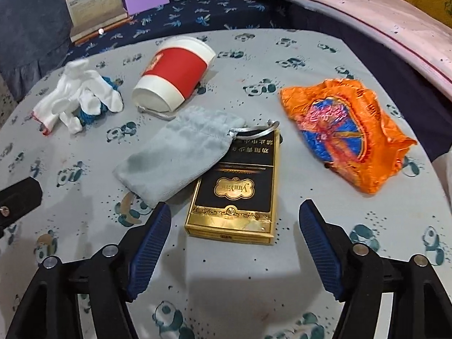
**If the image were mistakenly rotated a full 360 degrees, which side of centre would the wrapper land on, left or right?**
Right.

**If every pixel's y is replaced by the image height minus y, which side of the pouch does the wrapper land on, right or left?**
Right.

